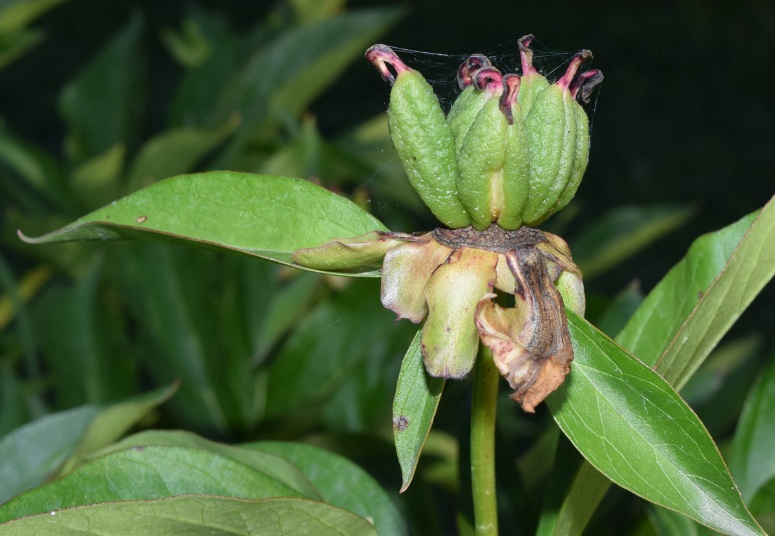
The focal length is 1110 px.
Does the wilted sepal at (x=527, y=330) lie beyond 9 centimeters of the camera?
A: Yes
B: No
A: Yes
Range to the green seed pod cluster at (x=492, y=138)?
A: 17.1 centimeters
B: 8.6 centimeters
A: 17.1 centimeters
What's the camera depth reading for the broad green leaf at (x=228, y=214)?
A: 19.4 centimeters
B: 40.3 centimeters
A: 19.4 centimeters
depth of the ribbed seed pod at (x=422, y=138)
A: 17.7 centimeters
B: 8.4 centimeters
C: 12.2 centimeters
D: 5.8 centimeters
A: 17.7 centimeters
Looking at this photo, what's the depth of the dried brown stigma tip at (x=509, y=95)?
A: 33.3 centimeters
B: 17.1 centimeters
B: 17.1 centimeters
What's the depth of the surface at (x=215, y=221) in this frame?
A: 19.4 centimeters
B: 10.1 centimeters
A: 19.4 centimeters
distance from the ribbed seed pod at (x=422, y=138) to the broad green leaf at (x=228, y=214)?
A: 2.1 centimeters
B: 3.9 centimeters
B: 3.9 centimeters
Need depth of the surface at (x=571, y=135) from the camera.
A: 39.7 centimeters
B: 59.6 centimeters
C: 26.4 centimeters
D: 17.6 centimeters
D: 17.6 centimeters
